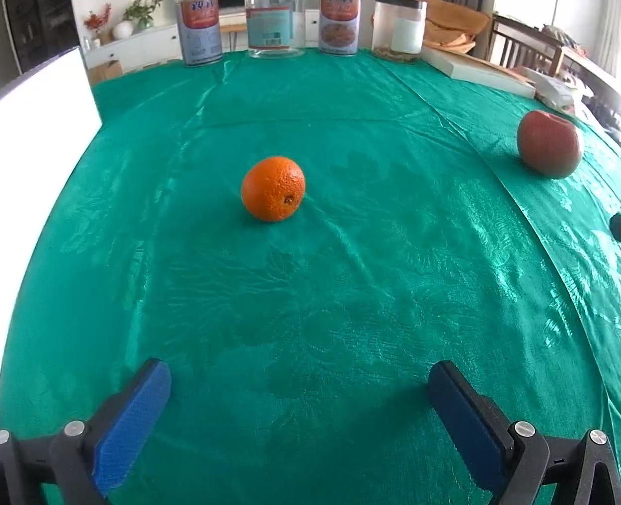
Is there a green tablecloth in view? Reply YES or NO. YES.
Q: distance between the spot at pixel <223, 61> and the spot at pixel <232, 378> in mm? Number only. 443
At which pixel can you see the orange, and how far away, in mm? <273, 189>, 142 mm
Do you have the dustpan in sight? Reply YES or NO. NO.
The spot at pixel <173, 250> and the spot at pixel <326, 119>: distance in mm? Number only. 170
